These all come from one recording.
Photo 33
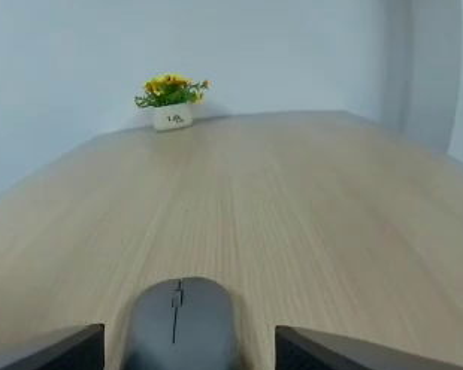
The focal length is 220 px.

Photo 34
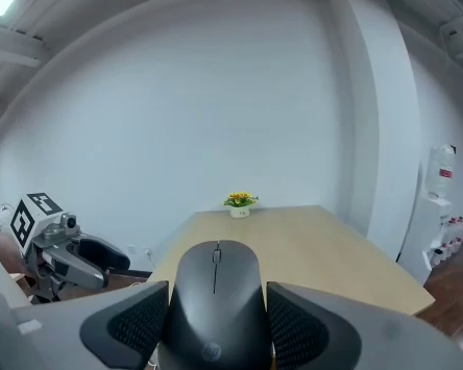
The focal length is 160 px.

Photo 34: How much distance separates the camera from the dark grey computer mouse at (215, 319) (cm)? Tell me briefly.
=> 6.5 centimeters, roughly.
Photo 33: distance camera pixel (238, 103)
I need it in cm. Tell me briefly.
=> Somewhere near 83.0 centimeters.
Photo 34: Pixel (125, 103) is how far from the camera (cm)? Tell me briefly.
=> 108.1 centimeters.
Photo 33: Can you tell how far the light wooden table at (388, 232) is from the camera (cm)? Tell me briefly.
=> 19.0 centimeters or so.
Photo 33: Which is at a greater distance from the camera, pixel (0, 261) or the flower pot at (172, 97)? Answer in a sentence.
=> The flower pot at (172, 97) is further away.
